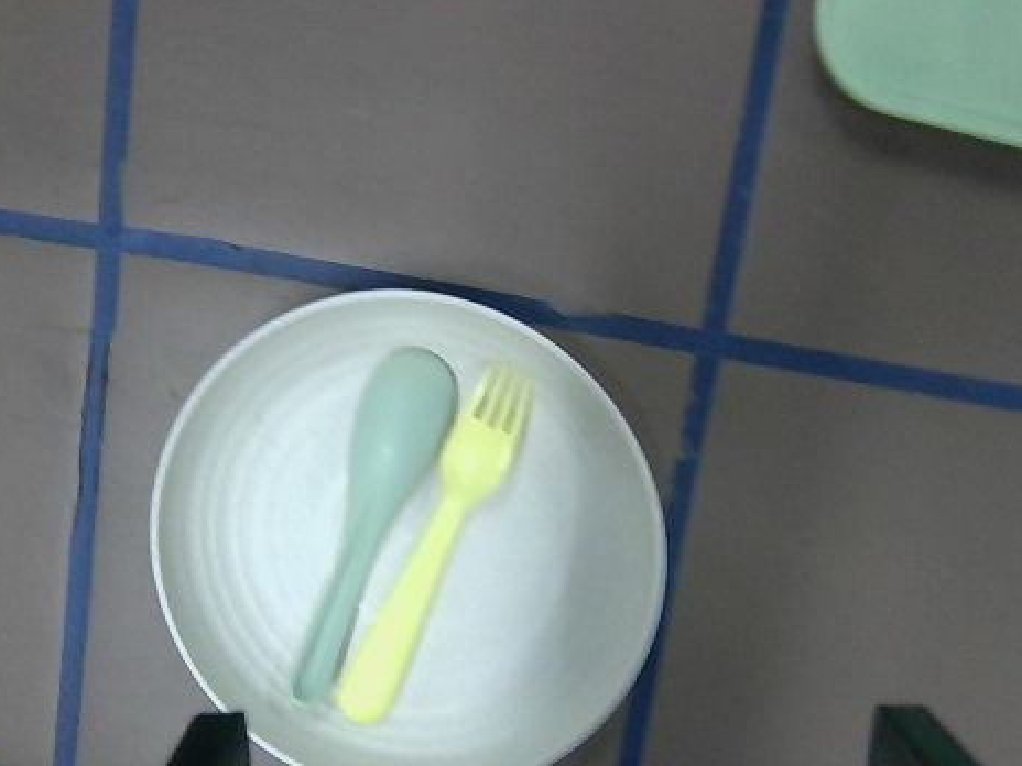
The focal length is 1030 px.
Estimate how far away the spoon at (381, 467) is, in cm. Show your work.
True span ≈ 14.3 cm
Opposite edges: (295, 673), (430, 352)
Span in the image = √((430 − 295)² + (673 − 352)²) = 348 px
Depth = focal length × true span ÷ span in the image = 1030 × 14.3 ÷ 348 = 42.3 cm
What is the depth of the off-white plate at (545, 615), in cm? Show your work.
True span ≈ 19.9 cm
Opposite edges: (153, 544), (664, 544)
Span in the image = 664 − 153 = 511 px
Depth = focal length × true span ÷ span in the image = 1030 × 19.9 ÷ 511 = 40.1 cm
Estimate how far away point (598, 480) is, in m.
0.412
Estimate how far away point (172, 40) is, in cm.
38.5
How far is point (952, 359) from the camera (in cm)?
39.7
